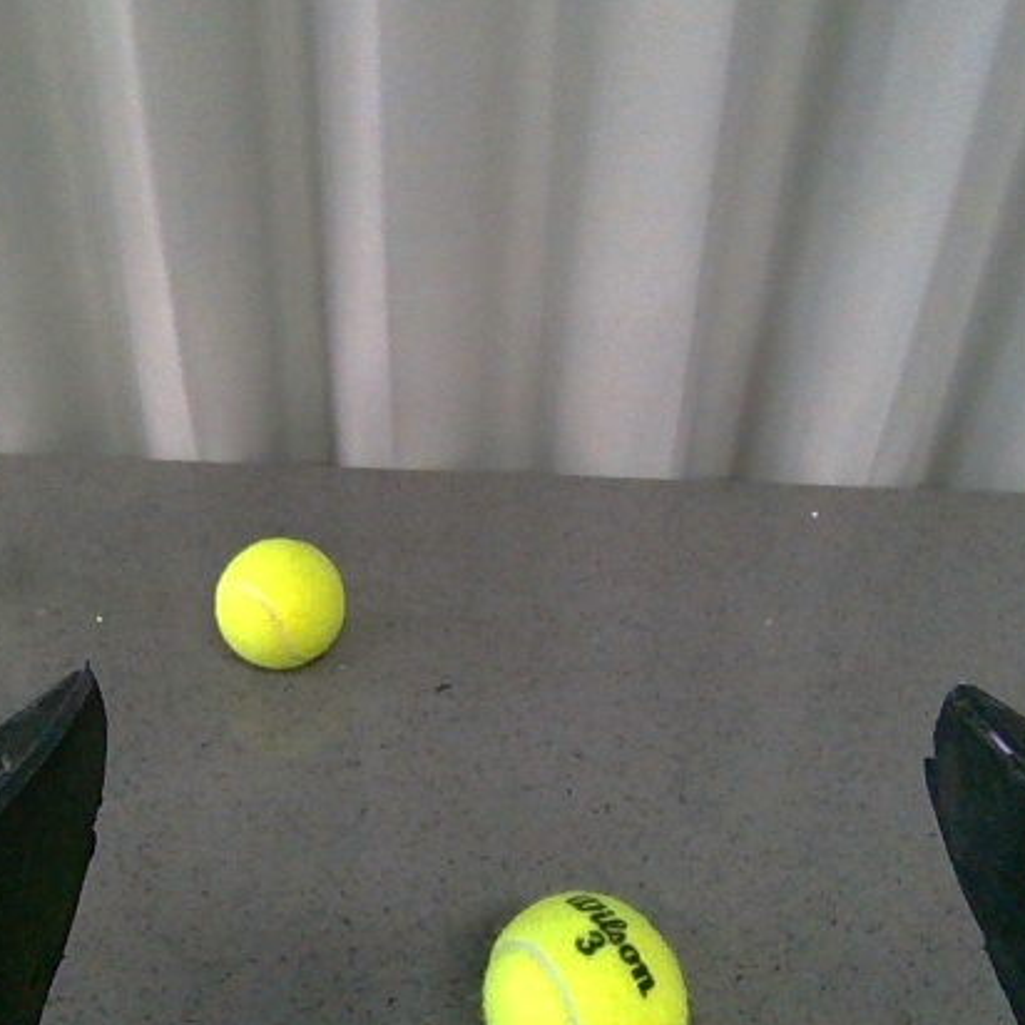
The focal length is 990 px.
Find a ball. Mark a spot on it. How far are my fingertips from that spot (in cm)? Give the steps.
Where the fingertips would meet: at (499, 707), depth ≈ 10.0 cm
Ball: at (583, 993), depth ≈ 30.2 cm
Forward = object depth − fingertip depth = 30.2 − 10.0 = 20.2 cm
Right of the fingertips ≈ 4.2 cm
Down from the fingertips ≈ 13.4 cm
Total distance = √(forward² + right² + down²) = √(20.2² + 4.2² + 13.4²) = 24.6 cm
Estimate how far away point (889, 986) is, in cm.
36.8
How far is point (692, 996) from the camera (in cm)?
36.3
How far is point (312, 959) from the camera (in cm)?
37.7
